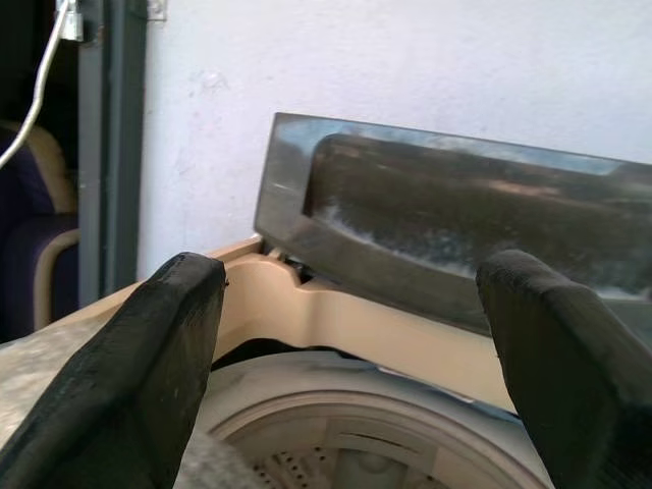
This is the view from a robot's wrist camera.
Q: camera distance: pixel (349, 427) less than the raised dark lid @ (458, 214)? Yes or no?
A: No.
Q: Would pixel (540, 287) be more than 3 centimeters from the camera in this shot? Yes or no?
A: Yes.
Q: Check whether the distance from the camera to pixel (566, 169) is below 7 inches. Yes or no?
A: No.
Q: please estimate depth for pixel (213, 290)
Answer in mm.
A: 89 millimeters.
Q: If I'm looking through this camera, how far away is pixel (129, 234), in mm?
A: 773 millimeters.
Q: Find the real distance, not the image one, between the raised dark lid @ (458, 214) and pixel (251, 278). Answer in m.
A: 0.212 meters.
